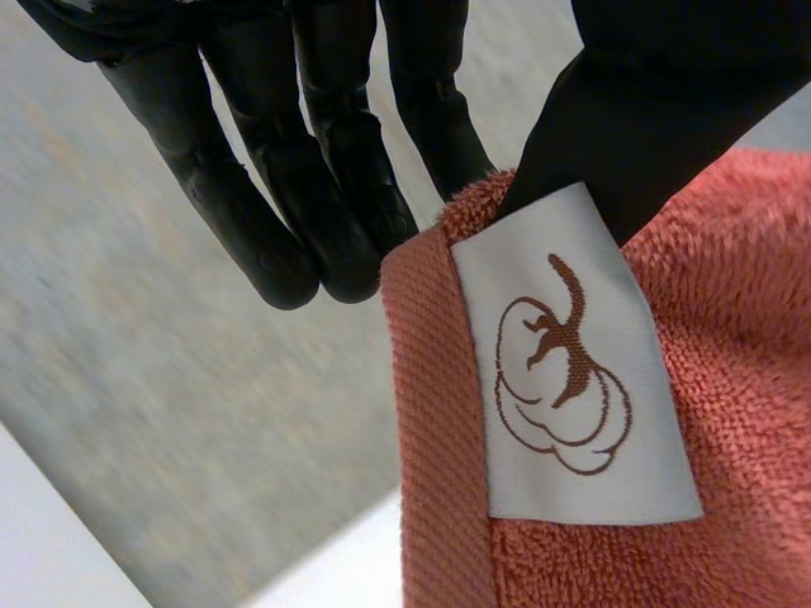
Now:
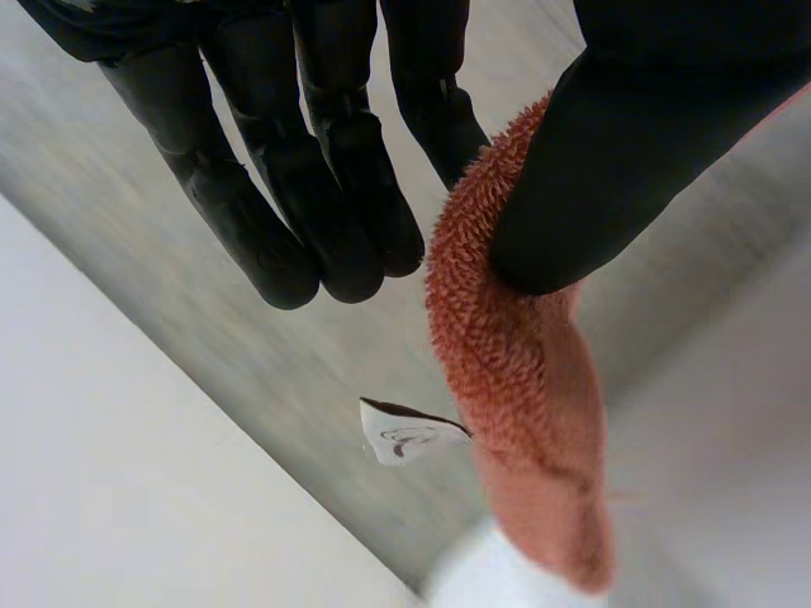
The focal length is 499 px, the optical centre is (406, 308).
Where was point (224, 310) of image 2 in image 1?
[54, 356]
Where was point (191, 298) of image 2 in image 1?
[21, 338]
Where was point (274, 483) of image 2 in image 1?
[65, 531]
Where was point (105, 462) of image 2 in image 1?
out of view
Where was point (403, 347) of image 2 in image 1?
[224, 415]
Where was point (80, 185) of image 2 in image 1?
out of view
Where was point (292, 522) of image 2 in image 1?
[75, 573]
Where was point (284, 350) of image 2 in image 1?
[108, 402]
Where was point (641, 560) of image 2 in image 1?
out of view
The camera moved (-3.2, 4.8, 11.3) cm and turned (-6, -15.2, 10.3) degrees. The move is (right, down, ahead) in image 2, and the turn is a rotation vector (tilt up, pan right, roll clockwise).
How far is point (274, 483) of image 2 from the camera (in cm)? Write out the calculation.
Same point in image 1: (65, 531)
Lens distortion: small
Without the rotation = (65, 531) rotated by (6, 15.2, -10.3) degrees = (274, 487)
Disparity in y = 487 − 483 = 4 px, too small to triangulate
Estimated depth ≈ 56.4 cm
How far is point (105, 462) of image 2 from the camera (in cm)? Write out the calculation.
Same point in image 1: out of view, so can't triangulate
Estimated depth ≈ 47.1 cm
